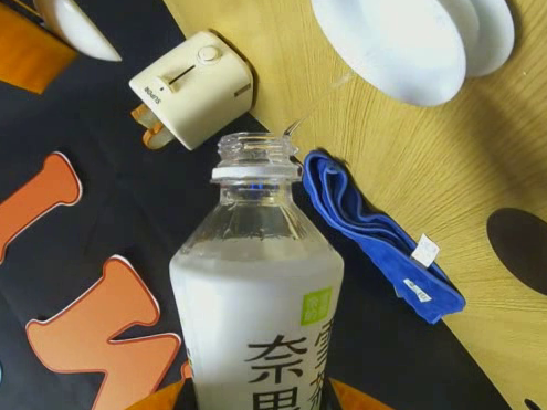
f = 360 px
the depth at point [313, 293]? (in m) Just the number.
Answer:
0.095
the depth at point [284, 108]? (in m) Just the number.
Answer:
0.507
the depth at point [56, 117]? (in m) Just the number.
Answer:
0.581
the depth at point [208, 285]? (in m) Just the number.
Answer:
0.093
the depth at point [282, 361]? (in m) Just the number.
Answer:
0.095
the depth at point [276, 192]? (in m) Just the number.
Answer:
0.111
